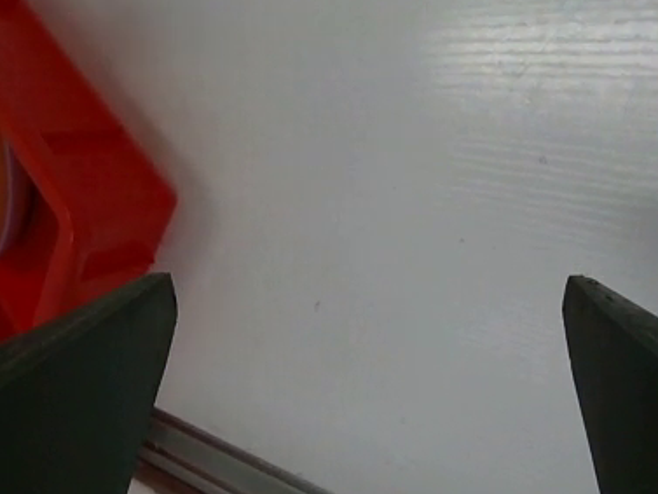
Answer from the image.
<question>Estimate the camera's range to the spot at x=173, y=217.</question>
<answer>17.0 inches</answer>
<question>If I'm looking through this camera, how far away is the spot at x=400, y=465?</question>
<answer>13.7 inches</answer>
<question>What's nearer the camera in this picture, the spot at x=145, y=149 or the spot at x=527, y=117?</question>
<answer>the spot at x=527, y=117</answer>
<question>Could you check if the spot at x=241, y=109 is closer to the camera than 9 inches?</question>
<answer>no</answer>
